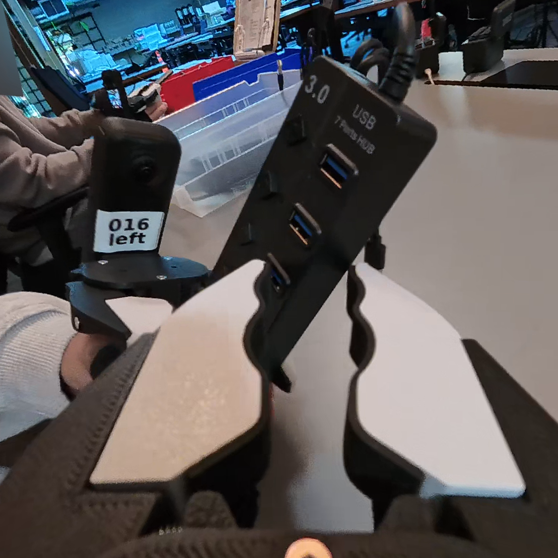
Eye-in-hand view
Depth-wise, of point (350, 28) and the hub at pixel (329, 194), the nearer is the hub at pixel (329, 194).
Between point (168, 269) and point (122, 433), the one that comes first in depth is point (122, 433).
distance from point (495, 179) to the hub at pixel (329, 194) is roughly 33.9cm
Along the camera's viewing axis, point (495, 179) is 38.8cm out.
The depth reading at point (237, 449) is 6.9cm.
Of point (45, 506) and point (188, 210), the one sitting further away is point (188, 210).
